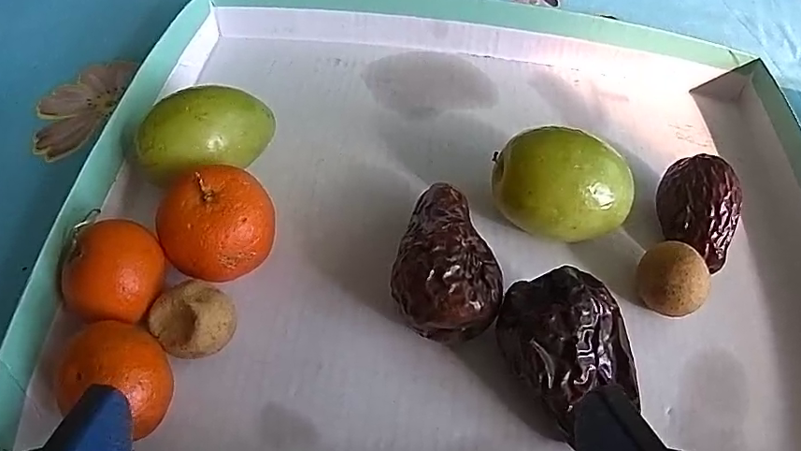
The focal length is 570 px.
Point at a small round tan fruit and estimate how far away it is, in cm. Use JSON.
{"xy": [672, 277], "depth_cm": 16.8}
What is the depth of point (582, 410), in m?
0.107
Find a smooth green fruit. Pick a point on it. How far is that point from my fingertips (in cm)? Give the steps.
Where the fingertips would meet: at (354, 390), depth ≈ 12.9 cm
Smooth green fruit: at (202, 134), depth ≈ 19.1 cm
Forward = object depth - fingertip depth = 19.1 - 12.9 = 6.2 cm
Right of the fingertips ≈ -5.2 cm
Down from the fingertips ≈ -7.0 cm
Distance = sqrt(forward^2 + right^2 + down^2) = sqrt(6.2^2 + (-5.2)^2 + (-7.0)^2) = 10.7 cm
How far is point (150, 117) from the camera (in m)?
0.194
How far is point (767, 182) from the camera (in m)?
0.219
